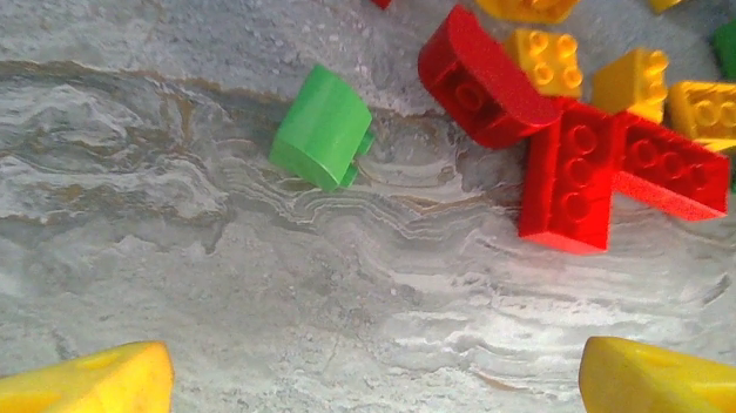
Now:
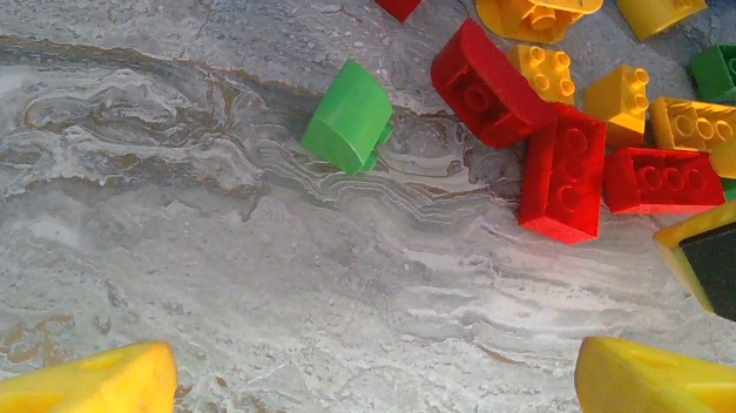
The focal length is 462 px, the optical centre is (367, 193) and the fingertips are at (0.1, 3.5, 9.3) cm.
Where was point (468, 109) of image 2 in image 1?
[461, 108]
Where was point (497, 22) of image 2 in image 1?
[493, 3]
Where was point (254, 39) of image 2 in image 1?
[212, 40]
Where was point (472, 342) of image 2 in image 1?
[468, 370]
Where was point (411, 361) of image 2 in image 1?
[400, 397]
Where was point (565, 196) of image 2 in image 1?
[570, 204]
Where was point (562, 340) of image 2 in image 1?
[568, 361]
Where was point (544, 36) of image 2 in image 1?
[547, 16]
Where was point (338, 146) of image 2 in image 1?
[309, 165]
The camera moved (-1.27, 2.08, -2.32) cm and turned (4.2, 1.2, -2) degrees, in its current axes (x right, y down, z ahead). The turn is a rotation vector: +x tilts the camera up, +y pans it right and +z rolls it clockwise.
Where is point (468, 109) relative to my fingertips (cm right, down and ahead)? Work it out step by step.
In image 1: (461, 108)
Lens distortion: small
With the camera's turn undone = (461, 108) rotated by (-4.2, -1.2, 2) degrees = (452, 146)
Disparity in y = 146 − 109 = 37 px
Pixels from centre = 146 − 193 = -47 px
Depth = (focal length × move down − pixels from centre × move ahead) ÷ disparity = (462 × 2.08 − (-47) × (-2.32)) ÷ 37 = (960.96 − 109.04) ÷ 37 = 851.92 ÷ 37 = 23.0 cm
Right of the camera = (x − centre x) × depth ÷ focal length = (468 − 367) × 23.0 ÷ 462 = 5.0 cm
Down from the camera = (y − centre y) × depth ÷ focal length = (109 − 193) × 23.0 ÷ 462 = -4.2 cm
Offset = (right, down, depth) − fingertips = (5.0, -4.2, 23.0) − (0.1, 3.5, 9.3) = (4.9, -7.7, 13.7) cm
Between the fingers? no
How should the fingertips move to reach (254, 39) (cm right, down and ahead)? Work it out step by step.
In image 1: (212, 40)
Lens distortion: small
With the camera's turn undone = (212, 40) rotated by (-4.2, -1.2, 2) degrees = (209, 70)
Disparity in x = 209 − 254 = -45 px
Pixels from centre = 209 − 367 = -158 px
Depth = (focal length × move right − pixels from centre × move ahead) ÷ disparity = (462 × (-1.27) − (-158) × (-2.32)) ÷ (-45) = (-586.74 − 366.56) ÷ (-45) = -953.3 ÷ (-45) = 21.2 cm
Right of the camera = (x − centre x) × depth ÷ focal length = (254 − 367) × 21.2 ÷ 462 = -5.2 cm
Down from the camera = (y − centre y) × depth ÷ focal length = (39 − 193) × 21.2 ÷ 462 = -7.1 cm
Offset = (right, down, depth) − fingertips = (-5.2, -7.1, 21.2) − (0.1, 3.5, 9.3) = (-5.3, -10.6, 11.9) cm
Between the fingers? no
